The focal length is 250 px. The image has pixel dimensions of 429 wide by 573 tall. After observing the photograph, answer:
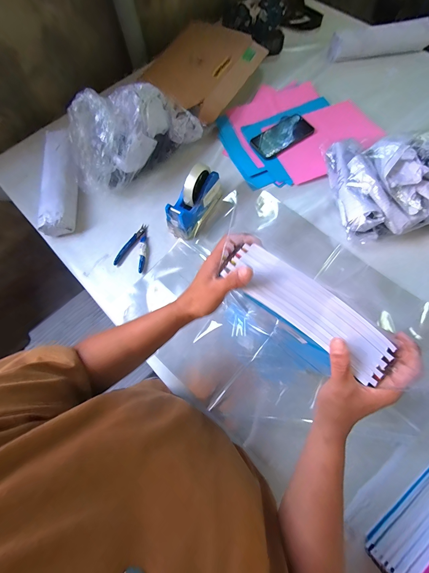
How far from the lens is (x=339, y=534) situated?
0.27 metres

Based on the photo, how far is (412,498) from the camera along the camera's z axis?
0.42m

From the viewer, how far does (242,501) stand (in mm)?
252

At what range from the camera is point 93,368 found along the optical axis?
32.2 cm

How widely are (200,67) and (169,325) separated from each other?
0.76 m

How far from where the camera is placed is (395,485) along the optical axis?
0.44 meters

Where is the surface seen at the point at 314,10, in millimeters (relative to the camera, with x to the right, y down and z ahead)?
(344, -951, 872)

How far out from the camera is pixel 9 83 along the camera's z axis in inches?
26.89

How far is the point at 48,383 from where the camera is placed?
27.9 centimetres

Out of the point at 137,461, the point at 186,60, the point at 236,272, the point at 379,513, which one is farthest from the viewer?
the point at 186,60

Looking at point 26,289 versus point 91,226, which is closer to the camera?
point 91,226

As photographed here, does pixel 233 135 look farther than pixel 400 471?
Yes

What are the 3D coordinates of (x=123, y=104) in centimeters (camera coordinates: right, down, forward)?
(-19.7, -39.6, 54.8)

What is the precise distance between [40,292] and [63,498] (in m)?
1.30

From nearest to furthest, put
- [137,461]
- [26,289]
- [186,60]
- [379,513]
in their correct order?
[137,461] → [379,513] → [186,60] → [26,289]

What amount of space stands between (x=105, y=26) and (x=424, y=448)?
1339mm

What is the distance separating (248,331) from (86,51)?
97.9 centimetres

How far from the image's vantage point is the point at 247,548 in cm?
21.2

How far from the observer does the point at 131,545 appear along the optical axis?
0.573 ft

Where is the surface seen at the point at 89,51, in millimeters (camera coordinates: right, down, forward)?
(-391, -737, 792)

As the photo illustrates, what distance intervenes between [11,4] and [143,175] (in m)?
0.50

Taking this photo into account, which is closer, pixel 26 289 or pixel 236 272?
pixel 236 272

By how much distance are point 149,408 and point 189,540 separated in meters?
0.13
